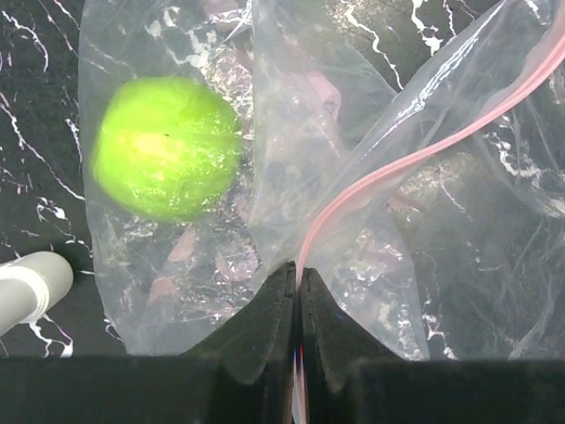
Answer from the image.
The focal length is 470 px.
Work out how far the surface at (x=21, y=286) is from the surface at (x=102, y=321). In cm, please. Answer in a sentence. Answer: The distance is about 7.5 cm.
Report the depth value at the surface at (x=214, y=74). In cm, please. Tell me briefly. Answer: Looks like 28.7 cm.
Give me the range from the camera to the surface at (x=104, y=350). In cm, please. Answer in a sentence. Answer: It's 32.3 cm away.
Of the surface at (x=21, y=286) and the surface at (x=102, y=321), which is a longer way from the camera? Answer in a sentence. Answer: I'd go with the surface at (x=102, y=321).
What's the depth to the surface at (x=349, y=91)? In cm, please. Answer in a sentence. Answer: That's 29.4 cm.
What's the z-distance of the surface at (x=313, y=15) from the camera? In cm, please. Answer in a sentence. Answer: I'd estimate 28.6 cm.
What's the camera depth reading for the surface at (x=435, y=4)? In cm, please. Tell me briefly. Answer: Somewhere near 28.5 cm.
